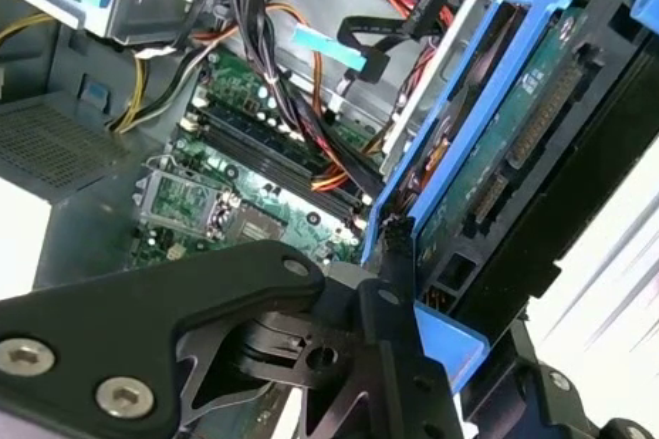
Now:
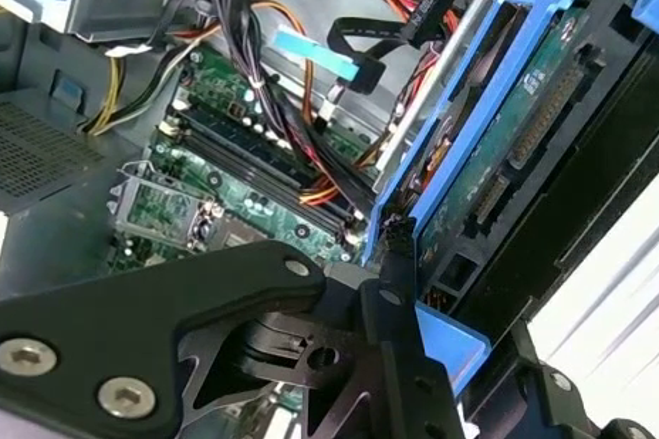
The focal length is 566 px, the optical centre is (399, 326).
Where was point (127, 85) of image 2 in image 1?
[150, 86]
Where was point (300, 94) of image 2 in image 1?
[310, 90]
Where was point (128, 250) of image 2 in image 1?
[152, 240]
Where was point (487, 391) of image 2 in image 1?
moved
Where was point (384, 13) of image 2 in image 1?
[386, 12]
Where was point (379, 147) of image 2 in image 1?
[384, 136]
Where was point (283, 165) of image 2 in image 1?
[295, 156]
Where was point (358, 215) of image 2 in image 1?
[366, 200]
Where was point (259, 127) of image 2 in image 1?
[272, 121]
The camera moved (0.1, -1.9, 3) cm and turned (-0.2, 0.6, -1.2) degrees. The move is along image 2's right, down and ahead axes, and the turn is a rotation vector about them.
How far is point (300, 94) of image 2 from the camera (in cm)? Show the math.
Match in image 1: (310, 90)
Lens distortion: small
Without the rotation = (310, 90) rotated by (0.2, -0.6, 1.2) degrees = (309, 85)
Shift in x = 309 − 300 = 9 px, too small to triangulate
Depth ≈ 39.8 cm
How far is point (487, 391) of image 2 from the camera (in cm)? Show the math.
Match in image 1: it moved, so can't triangulate
Depth ≈ 13.6 cm
